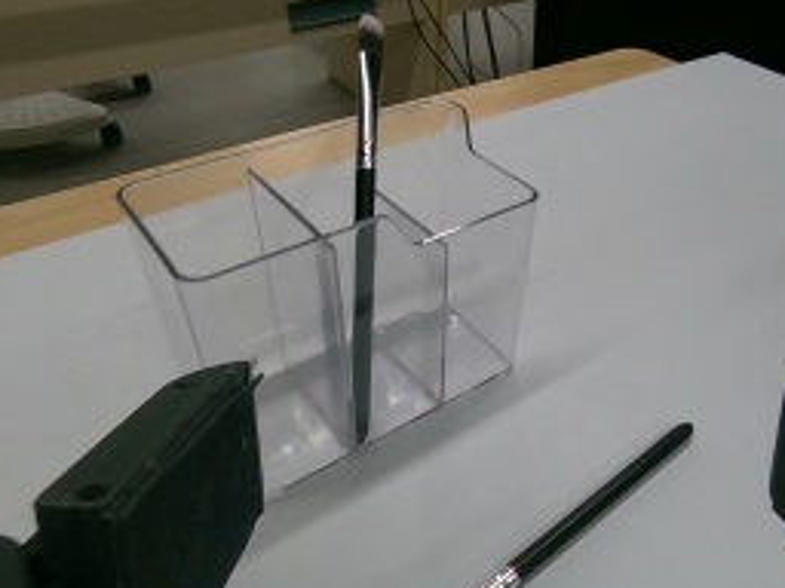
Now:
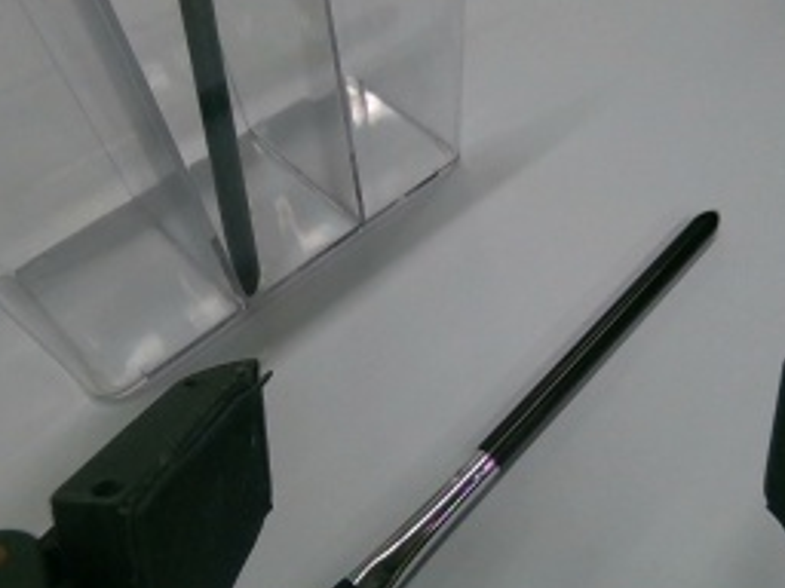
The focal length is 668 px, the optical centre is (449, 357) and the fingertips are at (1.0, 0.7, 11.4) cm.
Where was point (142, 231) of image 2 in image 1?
[288, 391]
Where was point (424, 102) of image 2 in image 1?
[492, 326]
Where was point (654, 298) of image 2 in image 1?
[642, 478]
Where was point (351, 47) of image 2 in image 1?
[451, 280]
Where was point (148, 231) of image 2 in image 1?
[293, 391]
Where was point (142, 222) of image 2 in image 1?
[290, 385]
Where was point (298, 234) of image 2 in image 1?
[395, 406]
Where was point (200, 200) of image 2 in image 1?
[343, 371]
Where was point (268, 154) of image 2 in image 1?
[383, 348]
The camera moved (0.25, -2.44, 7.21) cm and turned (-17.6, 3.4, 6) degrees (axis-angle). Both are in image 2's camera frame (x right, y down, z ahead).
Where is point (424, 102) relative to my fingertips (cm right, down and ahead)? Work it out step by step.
In image 1: (492, 326)
Lens distortion: small, but there's too little parallax to triangulate reliably
Estimated depth ≈ 17.7 cm
Right of the camera = (x - centre x) × depth / focal length = (424 - 449) × 17.7 / 668 = -0.7 cm
Down from the camera = (y - centre y) × depth / focal length = (102 - 357) × 17.7 / 668 = -6.8 cm
From the fingertips = (right, down, depth) - fingertips = (-0.7, -6.8, 17.7) - (1.0, 0.7, 11.4) = (-1.7, -7.5, 6.3) cm
Would the fingertips close on that exact spot? no
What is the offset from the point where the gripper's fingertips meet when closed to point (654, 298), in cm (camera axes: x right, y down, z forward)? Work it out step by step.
In image 1: (642, 478)
Lens distortion: small
With the camera's turn undone = (642, 478) rotated by (17.6, -3.4, -6) degrees = (600, 253)
Disparity in x = 600 - 654 = -54 px
Pixels from centre = 600 - 449 = 151 px
Depth = (focal length × move right - pixels from centre × move ahead) / disparity = (668 × 0.25 - 151 × 7.21) / (-54) = (167 - 1088.71) / (-54) = -921.71 / (-54) = 17.1 cm
Right of the camera = (x - centre x) × depth / focal length = (654 - 449) × 17.1 / 668 = 5.2 cm
Down from the camera = (y - centre y) × depth / focal length = (298 - 357) × 17.1 / 668 = -1.5 cm
From the fingertips = (right, down, depth) - fingertips = (5.2, -1.5, 17.1) - (1.0, 0.7, 11.4) = (4.2, -2.2, 5.7) cm
Would the fingertips close on that exact spot? no
